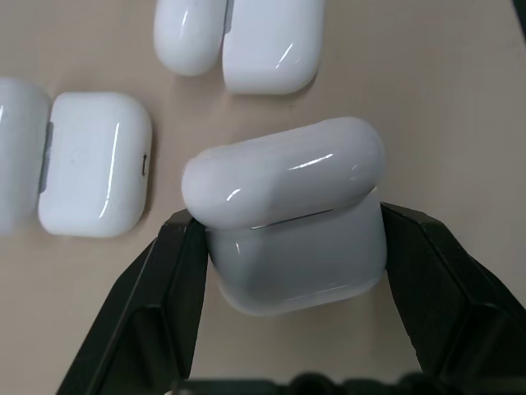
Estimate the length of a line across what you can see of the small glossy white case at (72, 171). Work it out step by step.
Physical size ≈ 4.5 cm
Edges: (70, 235), (76, 93)
Size in pixels = √((76 − 70)² + (235 − 93)²) = 142 px
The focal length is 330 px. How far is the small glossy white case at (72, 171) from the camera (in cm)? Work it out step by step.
Distance from the camera = focal length × physical size ÷ size in pixels = 330 × 4.5 ÷ 142 = 10.5 cm
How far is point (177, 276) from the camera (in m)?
0.066
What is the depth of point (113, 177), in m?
0.097
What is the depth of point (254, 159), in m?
0.074
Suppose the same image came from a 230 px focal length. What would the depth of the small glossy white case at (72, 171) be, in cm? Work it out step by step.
Distance from the camera = focal length × physical size ÷ size in pixels = 230 × 4.5 ÷ 142 = 7.3 cm
